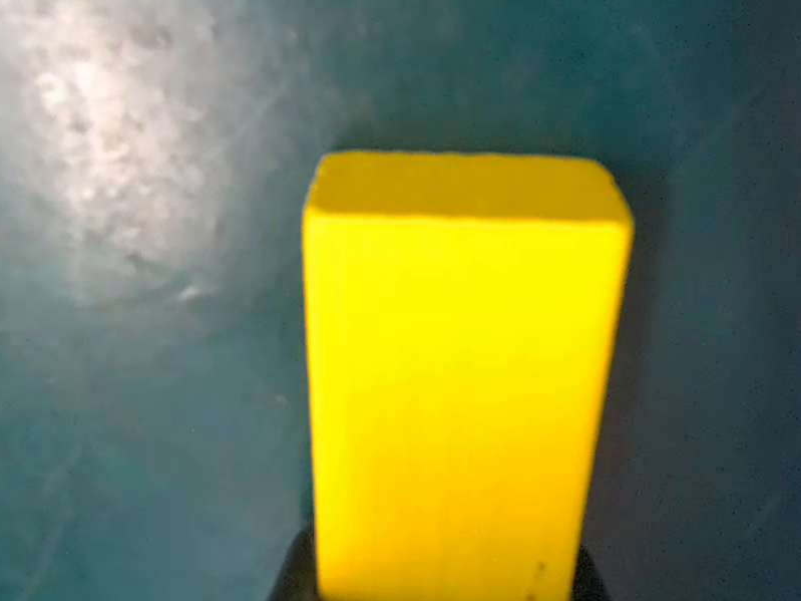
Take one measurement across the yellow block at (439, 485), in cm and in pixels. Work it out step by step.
Actual size ≈ 3.0 cm
Edges: (314, 482), (586, 489)
Apparent size = sqrt((586 - 314)^2 + (489 - 482)^2) = 272 px
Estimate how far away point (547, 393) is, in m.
0.069
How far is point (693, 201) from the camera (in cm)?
7.5
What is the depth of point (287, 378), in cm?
8.3
